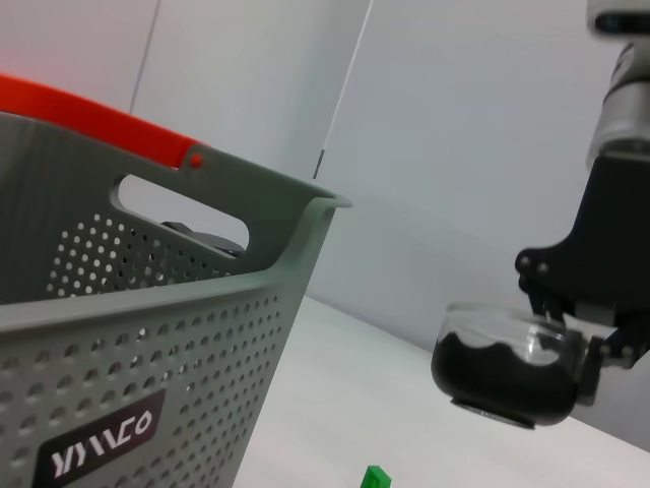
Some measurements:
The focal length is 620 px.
Along the camera's viewing axis, the point at (x=370, y=235) is 838 mm out.
The camera sees the point at (x=53, y=135) at a depth of 428 mm.
Of the point at (x=200, y=348) and the point at (x=287, y=88), the one in front from the camera's view is the point at (x=200, y=348).
Along the camera's viewing axis, the point at (x=458, y=428) is 589 mm out.
Seen from the camera, the point at (x=175, y=19) lies at a depth of 528 mm.
The segment joining the point at (x=200, y=348) and the point at (x=175, y=19) has a length of 370 mm.
